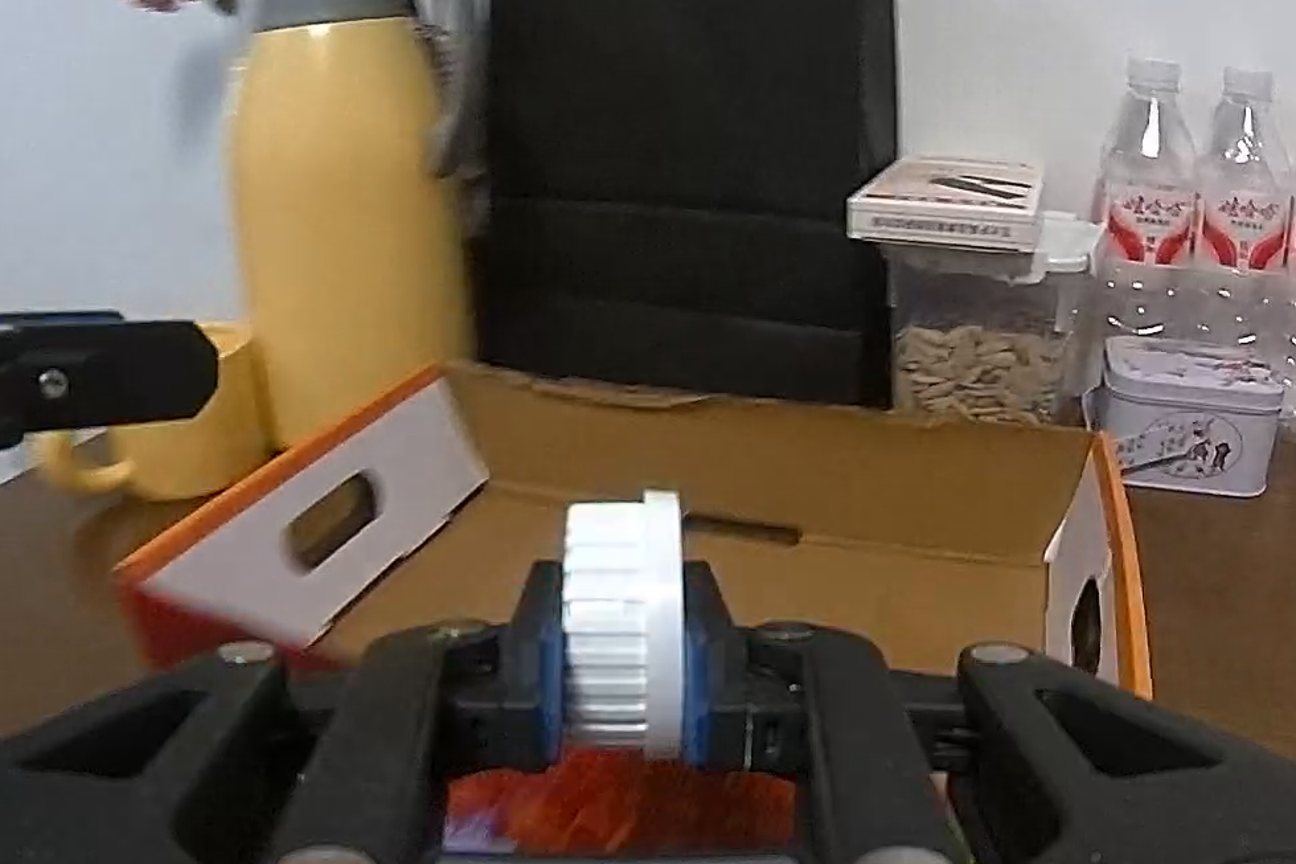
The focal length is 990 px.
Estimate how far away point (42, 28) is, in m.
0.978
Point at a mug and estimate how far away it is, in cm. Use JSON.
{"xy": [179, 458], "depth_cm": 51.0}
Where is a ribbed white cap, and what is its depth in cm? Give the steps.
Pixel: (619, 547)
Endpoints: (619, 502), (626, 748)
Apparent span = √((626 - 619)² + (748 - 502)²) = 246 px
Physical span ≈ 3.0 cm
Distance = focal length · physical span / apparent span = 990 · 3.0 / 246 = 12.1 cm
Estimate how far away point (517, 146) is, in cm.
62.7
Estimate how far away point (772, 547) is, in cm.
45.0
